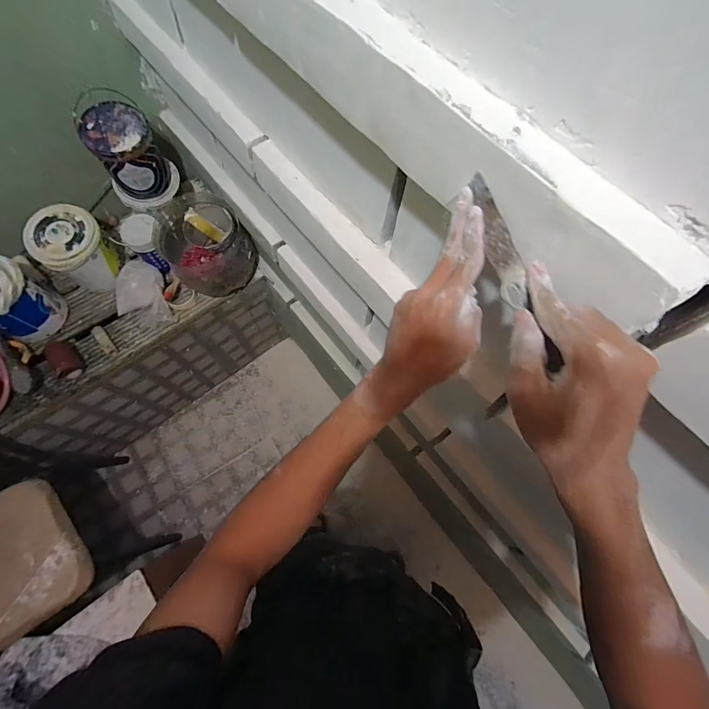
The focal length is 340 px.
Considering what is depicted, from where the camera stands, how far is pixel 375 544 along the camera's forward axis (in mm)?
1380

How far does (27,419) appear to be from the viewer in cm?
91.9

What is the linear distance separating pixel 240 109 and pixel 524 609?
1645 mm

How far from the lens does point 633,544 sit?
0.234 metres

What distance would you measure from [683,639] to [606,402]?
202 mm

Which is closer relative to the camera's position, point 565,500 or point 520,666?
point 565,500

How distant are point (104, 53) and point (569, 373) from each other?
1173 mm

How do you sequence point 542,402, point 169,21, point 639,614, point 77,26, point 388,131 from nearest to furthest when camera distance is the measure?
1. point 542,402
2. point 639,614
3. point 388,131
4. point 169,21
5. point 77,26

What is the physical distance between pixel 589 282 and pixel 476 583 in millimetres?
1433

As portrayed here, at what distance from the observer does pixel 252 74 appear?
538 mm

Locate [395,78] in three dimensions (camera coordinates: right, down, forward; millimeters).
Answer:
(34, -228, 284)

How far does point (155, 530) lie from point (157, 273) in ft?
3.052

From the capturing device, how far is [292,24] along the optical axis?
339mm

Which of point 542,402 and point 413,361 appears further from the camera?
point 413,361

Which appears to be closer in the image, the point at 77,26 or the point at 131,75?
the point at 77,26

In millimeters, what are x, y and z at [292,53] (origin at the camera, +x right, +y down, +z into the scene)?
(-65, -317, 363)

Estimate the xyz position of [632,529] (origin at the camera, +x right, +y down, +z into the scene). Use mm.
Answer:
(188, 119, 233)

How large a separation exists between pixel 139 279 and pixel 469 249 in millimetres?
998

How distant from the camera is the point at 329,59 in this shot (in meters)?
0.329

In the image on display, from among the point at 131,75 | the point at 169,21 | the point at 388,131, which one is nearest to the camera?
the point at 388,131

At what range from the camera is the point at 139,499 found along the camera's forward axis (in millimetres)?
1293

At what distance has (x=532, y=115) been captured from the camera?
254mm

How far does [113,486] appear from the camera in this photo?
1.271m
